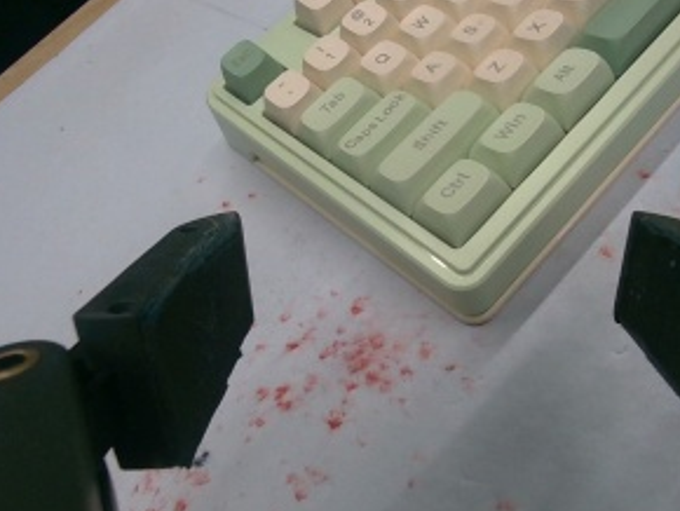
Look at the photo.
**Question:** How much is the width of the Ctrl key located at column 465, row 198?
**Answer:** 2.2cm

